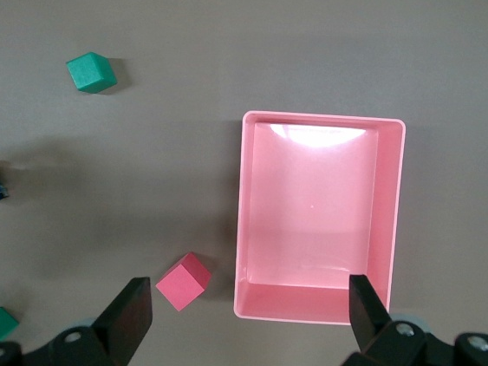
> What gripper opening do I need for the green cube located at [90, 70]?
(a) 10 centimeters (b) 6 centimeters
(b) 6 centimeters
> What's the depth of the pink plastic rectangular bin located at [319, 179] in this frame?
(a) 32 centimeters (b) 201 centimeters (c) 109 centimeters (d) 60 centimeters
(d) 60 centimeters
> What distance is the green cube located at [90, 70] from the camera at?
(a) 20 centimeters (b) 54 centimeters (c) 33 centimeters
(b) 54 centimeters
